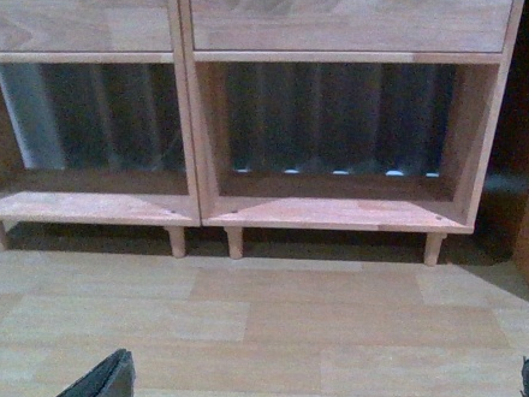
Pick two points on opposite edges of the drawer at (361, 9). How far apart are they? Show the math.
Physical size ≈ 54.8 cm
Opposite edges: (191, 9), (509, 9)
Size in pixels = 509 - 191 = 318 px
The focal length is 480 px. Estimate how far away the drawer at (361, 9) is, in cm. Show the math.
Distance = focal length · physical size / size in pixels = 480 · 54.8 / 318 = 82.7 cm
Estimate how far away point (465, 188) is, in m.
1.049
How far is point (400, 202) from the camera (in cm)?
115.3
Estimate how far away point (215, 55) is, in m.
0.878
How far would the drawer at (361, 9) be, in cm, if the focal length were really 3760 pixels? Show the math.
Distance = focal length · physical size / size in pixels = 3760 · 54.8 / 318 = 647.9 cm
